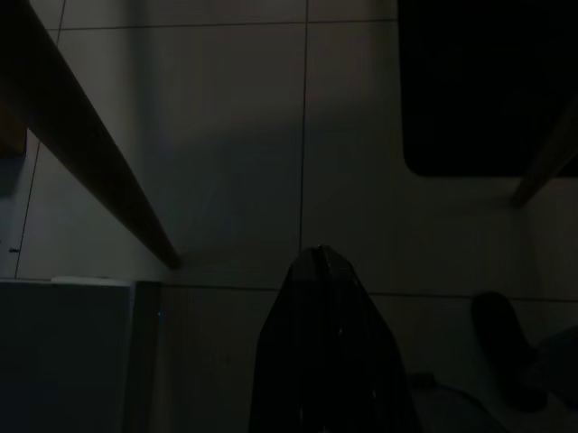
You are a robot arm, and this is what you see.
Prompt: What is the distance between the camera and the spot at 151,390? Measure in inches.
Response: about 25.0 inches

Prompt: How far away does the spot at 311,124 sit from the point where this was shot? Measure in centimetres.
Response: about 72.0 centimetres

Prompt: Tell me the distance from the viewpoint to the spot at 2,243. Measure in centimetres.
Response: about 70.7 centimetres

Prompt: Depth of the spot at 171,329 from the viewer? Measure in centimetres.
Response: about 65.6 centimetres

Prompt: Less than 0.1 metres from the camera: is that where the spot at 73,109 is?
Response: nope

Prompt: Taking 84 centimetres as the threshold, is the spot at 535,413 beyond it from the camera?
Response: nope

